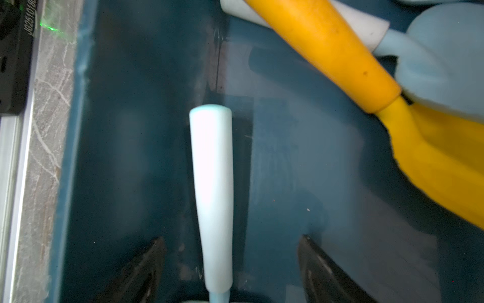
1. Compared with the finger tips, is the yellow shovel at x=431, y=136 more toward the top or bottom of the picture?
top
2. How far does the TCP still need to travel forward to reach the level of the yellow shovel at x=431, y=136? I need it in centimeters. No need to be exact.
3
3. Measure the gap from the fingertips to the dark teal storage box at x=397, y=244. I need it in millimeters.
95
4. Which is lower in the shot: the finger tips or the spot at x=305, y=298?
the spot at x=305, y=298
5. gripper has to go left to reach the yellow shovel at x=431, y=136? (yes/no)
no
